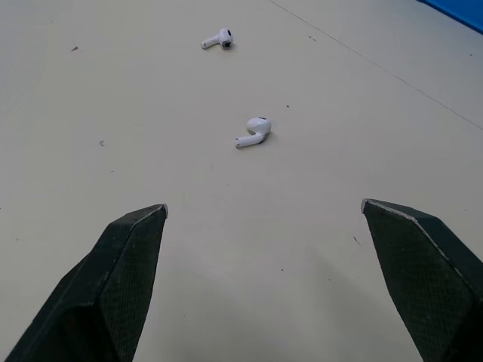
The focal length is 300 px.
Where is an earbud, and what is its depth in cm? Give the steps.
Location: (259, 126)
Edge pixels: (246, 146), (264, 119)
Span in pixels = sqrt((264 - 246)**2 + (146 - 119)**2) = 32 px
Actual span ~ 2.2 cm
Distance = focal length * actual span / span in pixels = 300 * 2.2 / 32 = 20.6 cm
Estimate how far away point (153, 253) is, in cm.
8.9
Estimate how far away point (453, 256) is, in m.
0.063
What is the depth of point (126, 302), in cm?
6.7
